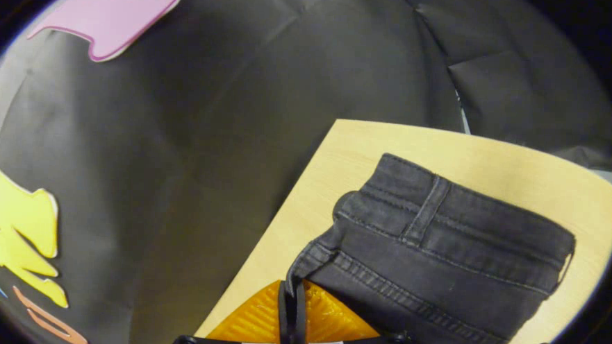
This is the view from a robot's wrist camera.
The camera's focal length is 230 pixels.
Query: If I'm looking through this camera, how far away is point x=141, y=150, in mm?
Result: About 254 millimetres.
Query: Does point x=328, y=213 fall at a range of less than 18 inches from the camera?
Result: yes
